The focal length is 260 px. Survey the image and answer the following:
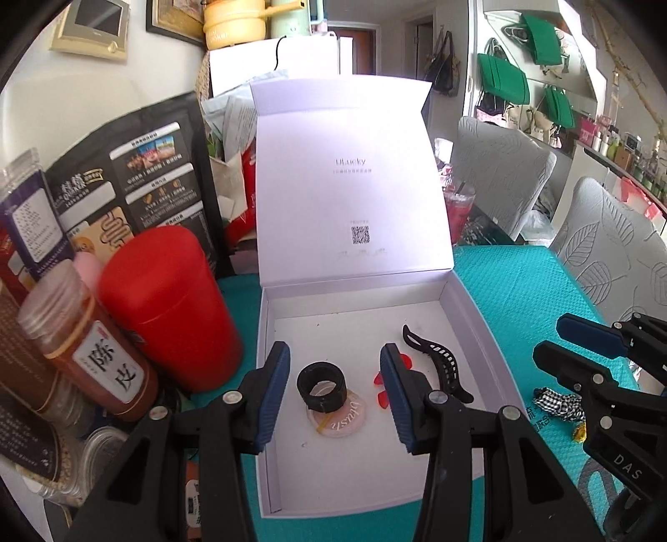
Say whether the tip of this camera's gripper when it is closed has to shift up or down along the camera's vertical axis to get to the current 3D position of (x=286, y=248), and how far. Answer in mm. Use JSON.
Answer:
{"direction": "up", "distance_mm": 70}

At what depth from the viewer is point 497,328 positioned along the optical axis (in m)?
0.283

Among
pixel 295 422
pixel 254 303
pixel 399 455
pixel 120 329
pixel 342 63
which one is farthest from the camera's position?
pixel 342 63

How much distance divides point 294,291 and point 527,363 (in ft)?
0.991

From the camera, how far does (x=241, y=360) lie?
260 mm

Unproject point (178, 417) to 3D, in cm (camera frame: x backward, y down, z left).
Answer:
(-7.0, 4.9, 5.5)

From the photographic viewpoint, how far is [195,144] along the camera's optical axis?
232 mm

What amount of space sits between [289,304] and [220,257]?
0.127 meters

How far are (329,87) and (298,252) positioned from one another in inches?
8.19

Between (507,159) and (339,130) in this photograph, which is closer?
(339,130)

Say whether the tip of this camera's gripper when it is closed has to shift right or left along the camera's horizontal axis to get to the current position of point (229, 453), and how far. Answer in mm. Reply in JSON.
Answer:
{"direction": "left", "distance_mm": 28}

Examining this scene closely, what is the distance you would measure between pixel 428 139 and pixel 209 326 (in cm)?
33.6

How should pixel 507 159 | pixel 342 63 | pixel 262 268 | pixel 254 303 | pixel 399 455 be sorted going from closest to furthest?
1. pixel 399 455
2. pixel 262 268
3. pixel 254 303
4. pixel 507 159
5. pixel 342 63

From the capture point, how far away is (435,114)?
73.17 inches

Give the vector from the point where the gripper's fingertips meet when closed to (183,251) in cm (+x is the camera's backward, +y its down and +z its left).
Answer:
(-4.0, -5.8, 11.3)

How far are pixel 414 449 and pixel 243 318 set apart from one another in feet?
0.918

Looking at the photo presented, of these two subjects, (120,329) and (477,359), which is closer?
(120,329)

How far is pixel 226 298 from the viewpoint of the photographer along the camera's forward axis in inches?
13.03

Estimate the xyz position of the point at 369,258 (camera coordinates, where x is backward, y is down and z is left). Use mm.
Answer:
(-273, -25, -40)

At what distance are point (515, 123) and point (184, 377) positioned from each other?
8.015 feet

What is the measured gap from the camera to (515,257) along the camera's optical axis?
1.187 ft

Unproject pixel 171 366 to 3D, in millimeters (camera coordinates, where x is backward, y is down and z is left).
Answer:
(-184, 74, 142)

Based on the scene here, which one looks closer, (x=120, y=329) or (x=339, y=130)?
(x=120, y=329)

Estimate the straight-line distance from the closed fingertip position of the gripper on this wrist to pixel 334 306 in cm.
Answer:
16.8

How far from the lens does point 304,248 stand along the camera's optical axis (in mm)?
268

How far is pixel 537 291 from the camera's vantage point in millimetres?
317

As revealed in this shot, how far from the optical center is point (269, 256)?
266 millimetres
